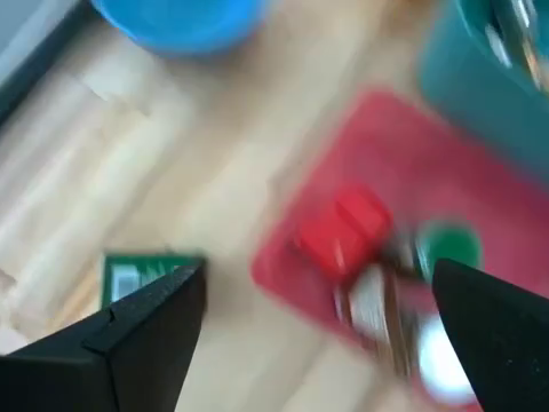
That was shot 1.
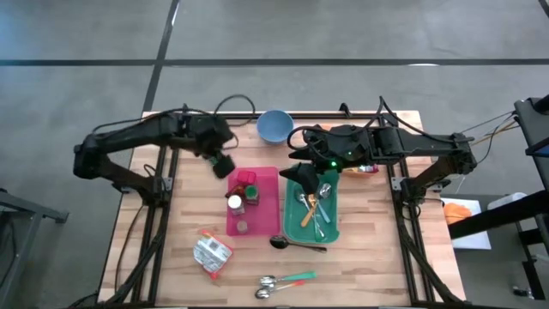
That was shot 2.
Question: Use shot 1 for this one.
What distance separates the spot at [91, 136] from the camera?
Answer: 34.9 centimeters

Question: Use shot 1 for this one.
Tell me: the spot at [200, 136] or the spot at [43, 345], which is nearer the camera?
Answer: the spot at [43, 345]

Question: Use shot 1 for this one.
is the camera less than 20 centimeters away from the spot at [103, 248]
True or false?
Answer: false

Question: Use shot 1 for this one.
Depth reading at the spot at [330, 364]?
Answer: 32.7 centimeters

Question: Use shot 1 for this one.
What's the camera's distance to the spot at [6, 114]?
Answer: 34.5 centimeters

